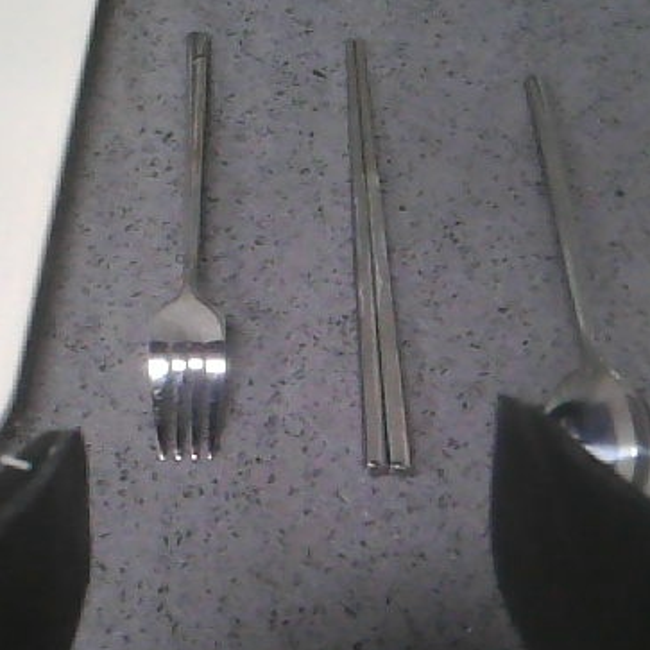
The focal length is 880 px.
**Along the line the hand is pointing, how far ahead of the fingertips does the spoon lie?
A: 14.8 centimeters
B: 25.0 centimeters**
A

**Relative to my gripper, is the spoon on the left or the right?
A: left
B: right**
B

